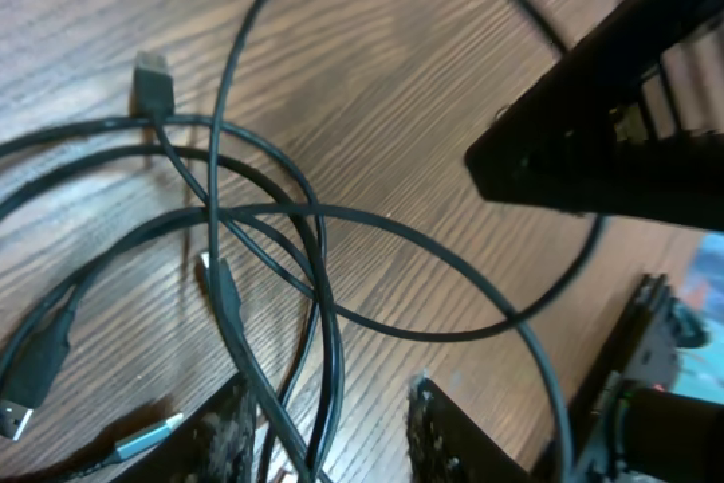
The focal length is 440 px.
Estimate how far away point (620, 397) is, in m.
0.33
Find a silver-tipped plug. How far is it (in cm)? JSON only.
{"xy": [19, 400], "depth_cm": 16.3}
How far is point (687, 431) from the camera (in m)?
0.28
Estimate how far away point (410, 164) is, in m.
0.27
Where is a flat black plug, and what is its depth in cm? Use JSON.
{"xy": [153, 87], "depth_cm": 18.4}
